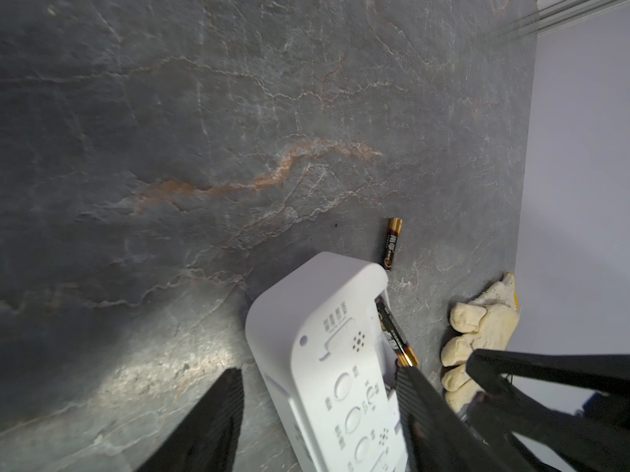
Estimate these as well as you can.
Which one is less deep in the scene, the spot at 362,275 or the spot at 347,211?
the spot at 362,275
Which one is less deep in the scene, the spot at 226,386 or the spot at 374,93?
the spot at 226,386
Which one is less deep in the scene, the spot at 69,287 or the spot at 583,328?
the spot at 69,287
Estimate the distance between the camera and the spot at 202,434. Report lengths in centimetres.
about 6.4 centimeters
